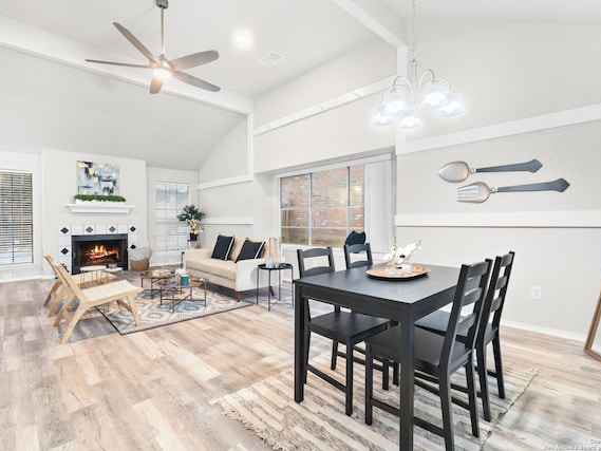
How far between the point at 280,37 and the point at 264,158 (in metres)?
2.24

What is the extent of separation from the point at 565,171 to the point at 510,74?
1099 millimetres

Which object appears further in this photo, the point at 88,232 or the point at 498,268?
the point at 88,232

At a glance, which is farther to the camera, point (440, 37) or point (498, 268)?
point (440, 37)

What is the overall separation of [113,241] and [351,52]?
6.27m

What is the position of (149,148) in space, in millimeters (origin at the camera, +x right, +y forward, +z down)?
(-3380, 6831, -1720)

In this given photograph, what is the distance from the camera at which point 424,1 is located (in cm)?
326

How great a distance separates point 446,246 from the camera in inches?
143

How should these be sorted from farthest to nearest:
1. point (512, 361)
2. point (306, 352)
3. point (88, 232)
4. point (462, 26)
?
point (88, 232) > point (462, 26) > point (512, 361) > point (306, 352)

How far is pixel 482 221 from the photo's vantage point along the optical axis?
3.34 m

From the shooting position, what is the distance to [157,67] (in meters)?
3.45

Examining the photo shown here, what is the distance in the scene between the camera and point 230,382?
7.27 ft

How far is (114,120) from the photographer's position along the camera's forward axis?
5.86 metres

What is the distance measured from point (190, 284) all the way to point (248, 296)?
1.01m

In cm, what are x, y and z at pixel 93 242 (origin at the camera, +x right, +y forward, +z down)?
(-456, 671, 37)

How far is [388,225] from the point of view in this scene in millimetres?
4506

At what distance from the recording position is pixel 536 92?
9.84 ft

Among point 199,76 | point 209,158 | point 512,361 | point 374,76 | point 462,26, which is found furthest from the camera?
point 209,158

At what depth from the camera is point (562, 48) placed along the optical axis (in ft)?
9.35

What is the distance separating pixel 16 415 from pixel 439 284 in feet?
8.76

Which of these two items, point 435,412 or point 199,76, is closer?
point 435,412

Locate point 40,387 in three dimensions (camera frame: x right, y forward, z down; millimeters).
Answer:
(-1831, 2141, 1138)

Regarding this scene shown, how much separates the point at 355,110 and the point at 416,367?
374cm
